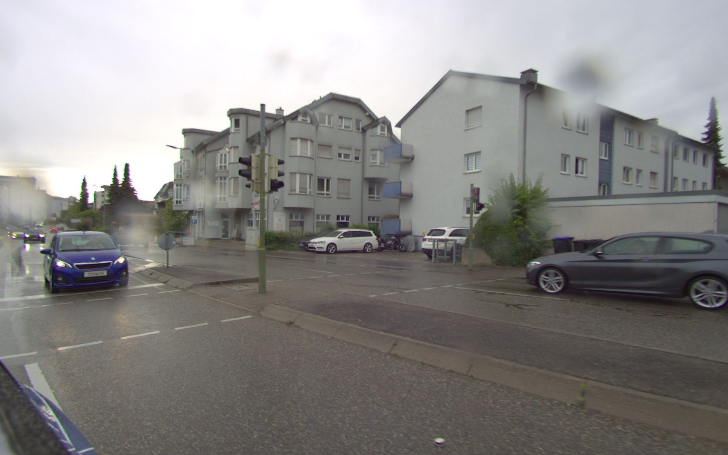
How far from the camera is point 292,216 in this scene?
127 feet

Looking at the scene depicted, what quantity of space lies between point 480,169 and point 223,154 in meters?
25.2

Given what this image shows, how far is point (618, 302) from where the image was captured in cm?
793

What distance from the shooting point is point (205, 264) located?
17160 millimetres

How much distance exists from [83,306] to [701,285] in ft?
38.3

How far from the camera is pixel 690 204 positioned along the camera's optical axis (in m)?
12.0

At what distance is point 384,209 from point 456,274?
24202 millimetres

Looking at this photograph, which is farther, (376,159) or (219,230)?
(219,230)

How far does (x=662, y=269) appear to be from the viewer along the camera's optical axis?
7.45 meters

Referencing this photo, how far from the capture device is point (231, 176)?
35.4m

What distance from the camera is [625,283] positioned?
7778 millimetres

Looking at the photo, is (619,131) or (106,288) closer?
(106,288)

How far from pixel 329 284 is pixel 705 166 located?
4201 cm

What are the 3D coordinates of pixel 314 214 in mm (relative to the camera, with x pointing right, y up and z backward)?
(-4343, 1135, -33229)

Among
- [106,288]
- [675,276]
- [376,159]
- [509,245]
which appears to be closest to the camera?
[675,276]

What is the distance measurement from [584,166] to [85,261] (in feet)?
84.5

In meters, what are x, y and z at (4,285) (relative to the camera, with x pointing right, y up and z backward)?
(-9.92, -1.57, -10.40)

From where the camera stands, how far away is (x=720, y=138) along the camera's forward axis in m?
46.3

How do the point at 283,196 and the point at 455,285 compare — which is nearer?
the point at 455,285

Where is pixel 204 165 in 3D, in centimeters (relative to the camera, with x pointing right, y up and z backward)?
(-1698, 643, -4038)

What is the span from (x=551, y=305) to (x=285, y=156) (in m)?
22.9

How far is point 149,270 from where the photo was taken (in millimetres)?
14210

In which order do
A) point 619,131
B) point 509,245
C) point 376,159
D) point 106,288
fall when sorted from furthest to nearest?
point 376,159 > point 619,131 > point 509,245 > point 106,288
